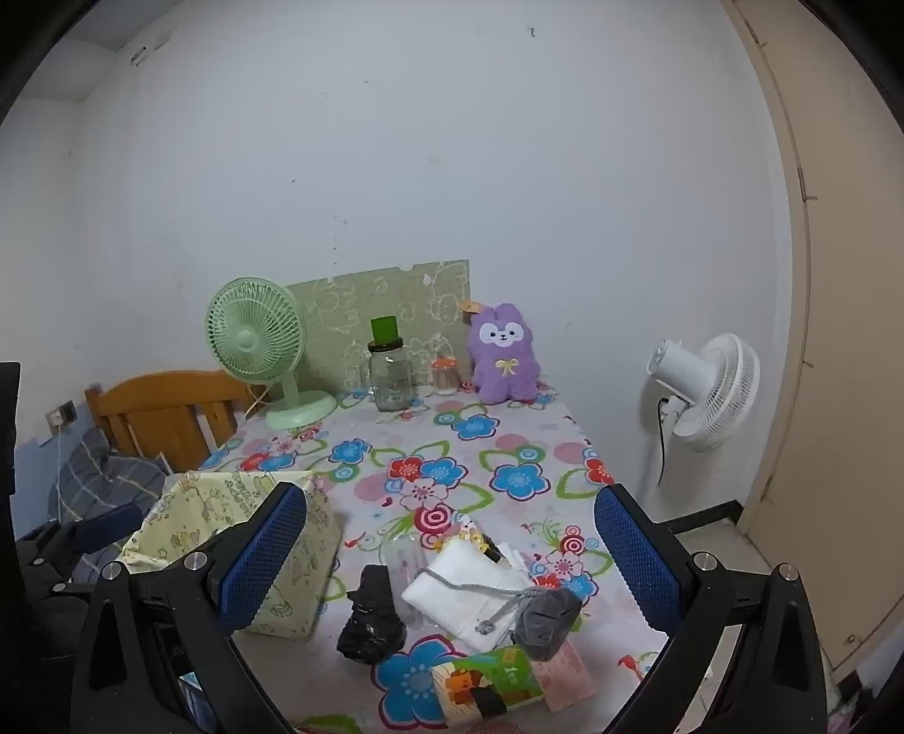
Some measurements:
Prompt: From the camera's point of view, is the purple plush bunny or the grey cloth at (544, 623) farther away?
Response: The purple plush bunny.

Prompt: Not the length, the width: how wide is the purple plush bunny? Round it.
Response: About 12 cm.

